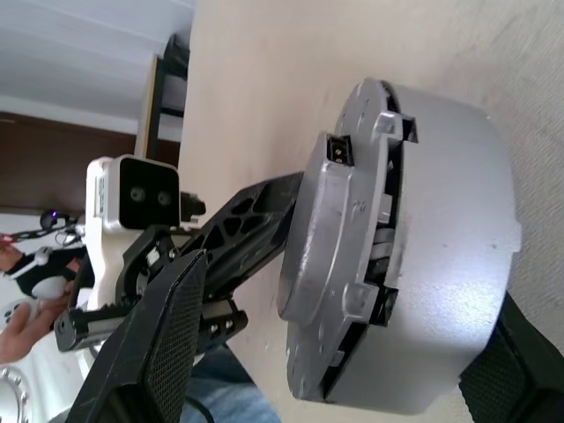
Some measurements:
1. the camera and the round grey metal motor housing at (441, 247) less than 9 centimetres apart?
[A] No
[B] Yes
[B]
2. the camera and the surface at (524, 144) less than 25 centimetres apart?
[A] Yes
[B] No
[A]
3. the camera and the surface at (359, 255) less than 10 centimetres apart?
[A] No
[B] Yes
[B]
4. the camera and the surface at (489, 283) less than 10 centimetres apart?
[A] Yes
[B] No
[A]
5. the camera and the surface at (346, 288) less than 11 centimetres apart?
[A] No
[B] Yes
[B]
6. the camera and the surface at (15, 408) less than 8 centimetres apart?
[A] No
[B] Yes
[A]
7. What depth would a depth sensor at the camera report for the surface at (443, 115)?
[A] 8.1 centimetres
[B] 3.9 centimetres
[A]
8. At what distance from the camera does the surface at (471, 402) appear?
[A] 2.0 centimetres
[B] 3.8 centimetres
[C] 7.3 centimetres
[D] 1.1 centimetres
[C]
